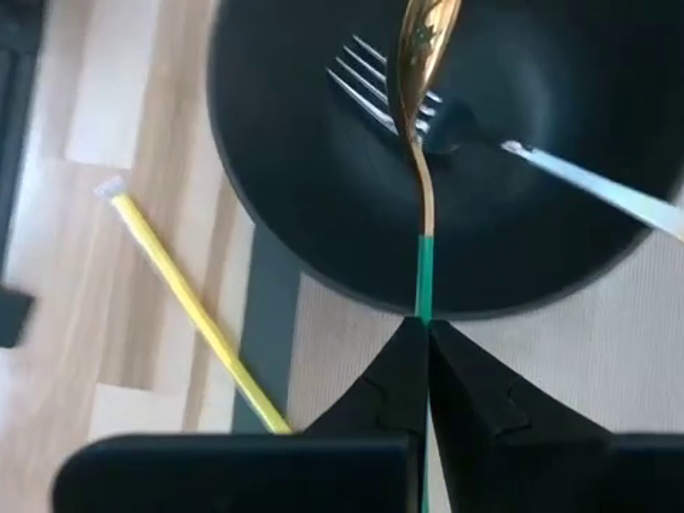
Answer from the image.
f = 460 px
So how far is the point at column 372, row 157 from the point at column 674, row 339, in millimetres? It's about 157 millimetres.
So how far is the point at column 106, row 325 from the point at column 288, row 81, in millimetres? It's about 138 millimetres.
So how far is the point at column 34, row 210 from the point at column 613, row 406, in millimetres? It's about 278 millimetres.
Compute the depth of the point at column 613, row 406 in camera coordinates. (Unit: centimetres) About 19.4 centimetres from the camera.
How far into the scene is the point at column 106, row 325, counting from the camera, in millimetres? Around 219 millimetres.
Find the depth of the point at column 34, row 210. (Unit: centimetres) 22.4 centimetres or so.
